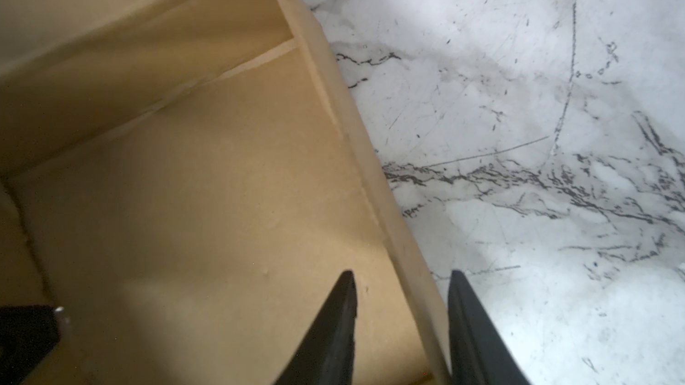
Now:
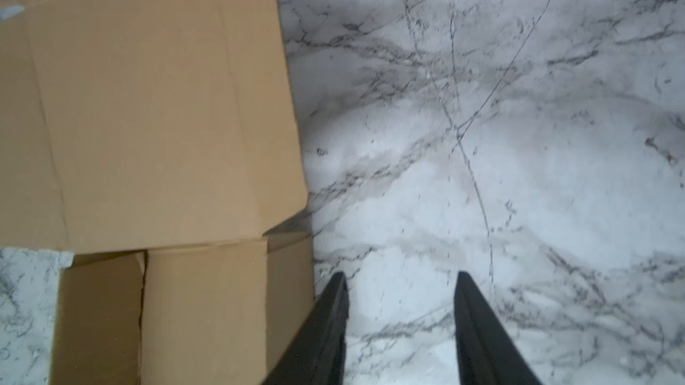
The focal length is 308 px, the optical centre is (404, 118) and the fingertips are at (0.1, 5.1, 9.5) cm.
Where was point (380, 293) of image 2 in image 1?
[390, 119]
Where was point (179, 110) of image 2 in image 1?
out of view
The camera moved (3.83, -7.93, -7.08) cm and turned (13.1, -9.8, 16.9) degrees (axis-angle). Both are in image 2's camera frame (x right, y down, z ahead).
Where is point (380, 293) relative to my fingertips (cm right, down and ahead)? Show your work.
Same point in image 1: (390, 119)
Lens distortion: small, but non-square pixels can throw off triangulation
Depth ≈ 20.4 cm
Right of the camera ≈ -1.6 cm
Down from the camera ≈ 10.9 cm
From the fingertips = (right, down, depth) - fingertips = (-1.6, 10.9, 20.4) - (0.1, 5.1, 9.5) = (-1.7, 5.8, 10.9) cm
Between the fingers? no
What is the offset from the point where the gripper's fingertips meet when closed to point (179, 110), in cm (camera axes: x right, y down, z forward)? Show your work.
Same point in image 1: out of view, so can't triangulate
Depth ≈ 17.2 cm
Right of the camera = (x - centre x) × depth / focal length = (179 - 404) × 17.2 / 308 = -12.6 cm
Down from the camera = (y - centre y) × depth / focal length = (110 - 118) × 17.2 / 308 = -0.4 cm
From the fingertips = (right, down, depth) - fingertips = (-12.6, -0.4, 17.2) - (0.1, 5.1, 9.5) = (-12.7, -5.5, 7.7) cm
Between the fingers? no
